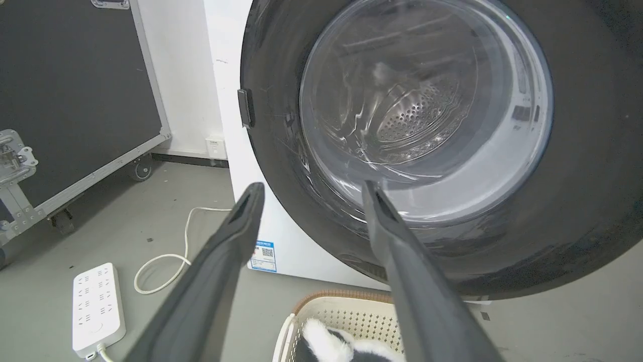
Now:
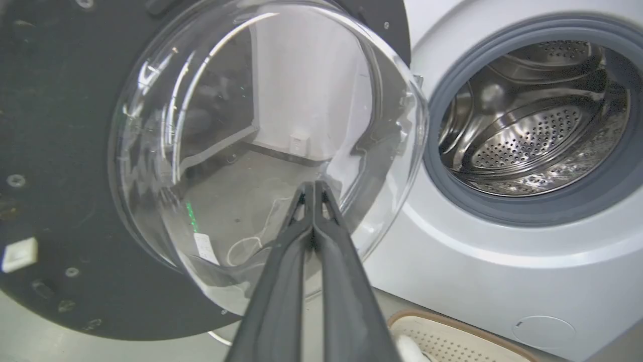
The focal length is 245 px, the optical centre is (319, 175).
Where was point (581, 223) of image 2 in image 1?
[453, 176]
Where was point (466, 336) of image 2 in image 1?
[372, 304]
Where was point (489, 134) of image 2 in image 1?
[384, 110]
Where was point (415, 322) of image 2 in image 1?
[326, 302]
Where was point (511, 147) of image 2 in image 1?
[407, 118]
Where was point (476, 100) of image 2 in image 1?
[368, 78]
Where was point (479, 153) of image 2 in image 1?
[381, 128]
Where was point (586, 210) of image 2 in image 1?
[455, 163]
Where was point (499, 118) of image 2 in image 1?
[390, 93]
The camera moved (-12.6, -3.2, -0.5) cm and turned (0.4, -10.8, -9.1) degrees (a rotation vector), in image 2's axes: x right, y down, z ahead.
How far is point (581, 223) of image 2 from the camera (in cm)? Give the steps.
In image 1: (453, 176)
Lens distortion: too large to triangulate
Depth by eye ≈ 38.4 cm
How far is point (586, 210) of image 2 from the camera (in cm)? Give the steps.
In image 1: (455, 163)
Lens distortion: too large to triangulate
Depth by eye ≈ 37.7 cm
